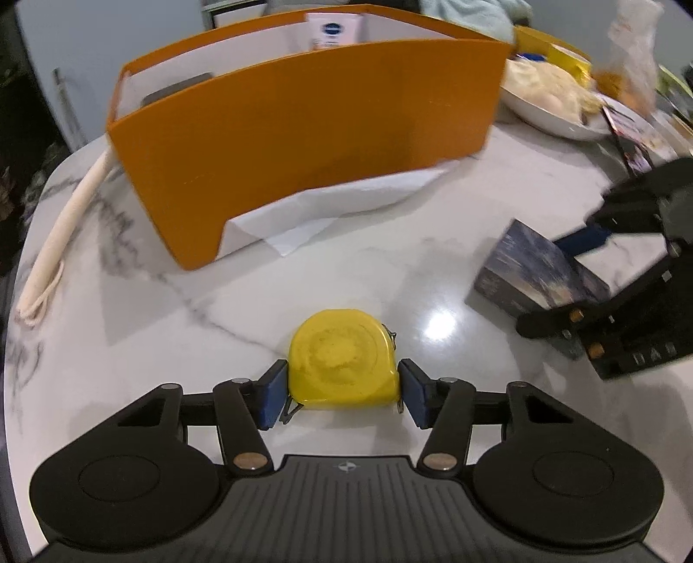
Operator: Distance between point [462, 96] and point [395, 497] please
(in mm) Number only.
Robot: 257
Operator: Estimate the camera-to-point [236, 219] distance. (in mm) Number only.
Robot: 182
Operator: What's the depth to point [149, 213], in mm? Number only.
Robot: 152
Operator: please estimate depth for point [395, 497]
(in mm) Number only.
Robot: 50
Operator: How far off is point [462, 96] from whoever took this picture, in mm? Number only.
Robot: 207
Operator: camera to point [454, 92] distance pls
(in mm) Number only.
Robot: 200
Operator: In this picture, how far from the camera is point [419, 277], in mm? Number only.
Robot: 200
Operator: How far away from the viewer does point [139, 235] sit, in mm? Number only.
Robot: 228
